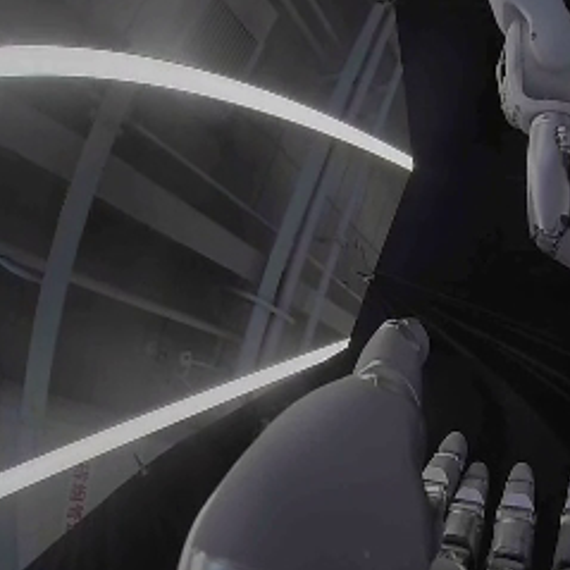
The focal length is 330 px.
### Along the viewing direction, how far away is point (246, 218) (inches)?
Point (246, 218) sits about 107.7 inches away.

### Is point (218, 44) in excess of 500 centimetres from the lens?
Nope.

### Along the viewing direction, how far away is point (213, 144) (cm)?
It's roughly 246.7 centimetres from the lens.

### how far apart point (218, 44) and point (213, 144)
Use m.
Best guess: 0.609 metres.

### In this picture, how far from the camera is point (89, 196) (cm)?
I'd estimate 174.0 centimetres.

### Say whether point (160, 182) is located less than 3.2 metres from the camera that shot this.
Yep.

